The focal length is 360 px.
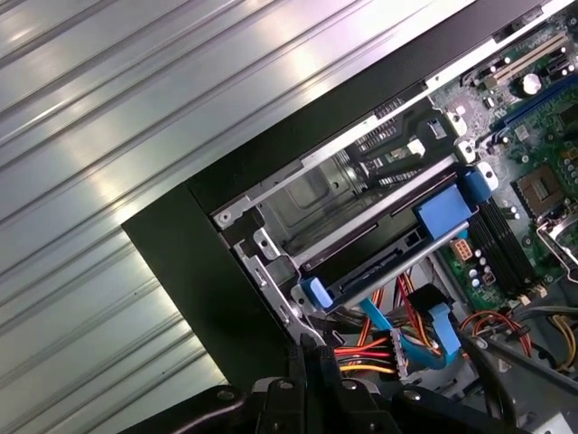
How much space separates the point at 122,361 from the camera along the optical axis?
33.6 centimetres

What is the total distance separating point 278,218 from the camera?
346 mm

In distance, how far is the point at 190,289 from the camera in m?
0.169

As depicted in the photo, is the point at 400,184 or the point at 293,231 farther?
the point at 293,231

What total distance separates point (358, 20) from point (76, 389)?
17.68 inches

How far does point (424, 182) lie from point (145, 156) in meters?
0.254

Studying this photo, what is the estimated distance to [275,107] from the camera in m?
0.347

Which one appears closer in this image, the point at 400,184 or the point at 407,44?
the point at 407,44

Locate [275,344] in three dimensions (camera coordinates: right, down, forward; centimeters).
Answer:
(-0.7, 6.0, 17.3)

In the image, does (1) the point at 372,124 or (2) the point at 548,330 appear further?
(2) the point at 548,330

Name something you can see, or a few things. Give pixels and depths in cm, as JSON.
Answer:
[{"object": "disk", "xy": [379, 263], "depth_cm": 20.0}]

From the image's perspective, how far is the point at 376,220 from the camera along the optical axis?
0.199 meters

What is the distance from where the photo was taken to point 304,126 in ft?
0.565

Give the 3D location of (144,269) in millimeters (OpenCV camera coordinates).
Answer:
(-137, 46, 337)

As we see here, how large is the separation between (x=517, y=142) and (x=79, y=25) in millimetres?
436

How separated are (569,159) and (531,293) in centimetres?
14.3

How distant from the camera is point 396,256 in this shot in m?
0.203

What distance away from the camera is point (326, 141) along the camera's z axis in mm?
176
